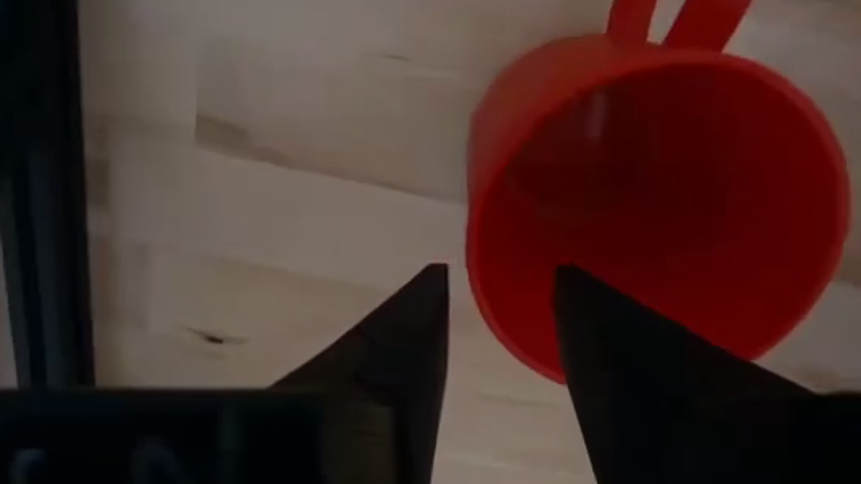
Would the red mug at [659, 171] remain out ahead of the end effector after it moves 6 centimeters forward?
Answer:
yes
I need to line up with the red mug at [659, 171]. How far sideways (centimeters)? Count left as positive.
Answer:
-6.4
